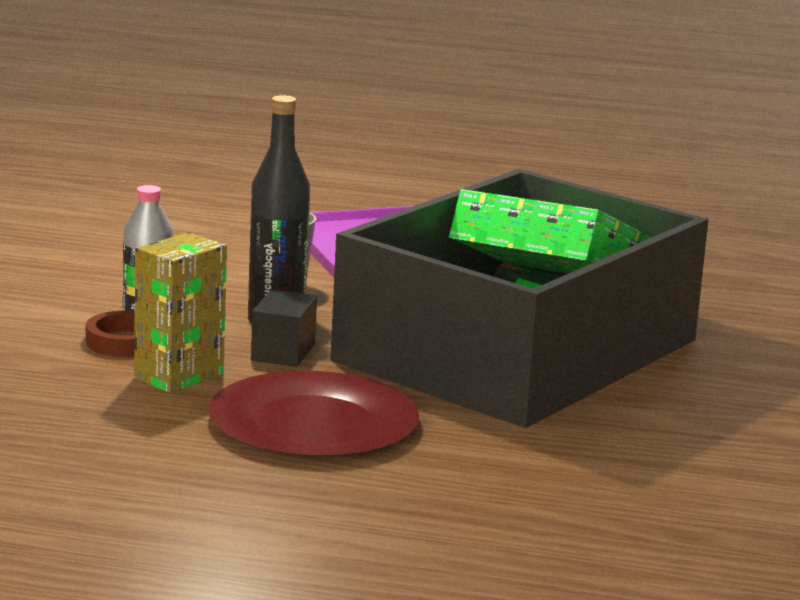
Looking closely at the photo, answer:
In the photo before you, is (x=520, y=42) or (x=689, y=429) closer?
(x=689, y=429)

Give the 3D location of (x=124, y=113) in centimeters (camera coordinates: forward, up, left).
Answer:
(370.0, 32.6, 48.1)

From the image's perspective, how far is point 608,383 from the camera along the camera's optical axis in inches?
104.50

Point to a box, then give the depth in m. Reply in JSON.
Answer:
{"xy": [283, 327], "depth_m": 2.643}

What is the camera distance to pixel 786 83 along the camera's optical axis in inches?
163.36

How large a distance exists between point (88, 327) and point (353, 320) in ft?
1.110

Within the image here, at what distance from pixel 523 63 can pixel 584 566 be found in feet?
6.985

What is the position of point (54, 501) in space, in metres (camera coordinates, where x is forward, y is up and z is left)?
(2.270, -0.216, 0.370)

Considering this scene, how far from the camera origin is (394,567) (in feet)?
7.118

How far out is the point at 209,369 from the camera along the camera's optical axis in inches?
102.42

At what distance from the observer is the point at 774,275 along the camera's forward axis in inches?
121.24

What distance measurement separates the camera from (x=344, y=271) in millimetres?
2632

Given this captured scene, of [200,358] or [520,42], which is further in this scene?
[520,42]

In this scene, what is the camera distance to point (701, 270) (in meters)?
2.781

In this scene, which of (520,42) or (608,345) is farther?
(520,42)

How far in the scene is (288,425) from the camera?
247.9 centimetres

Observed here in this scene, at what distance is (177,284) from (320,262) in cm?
52.9

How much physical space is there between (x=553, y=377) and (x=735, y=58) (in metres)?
1.942
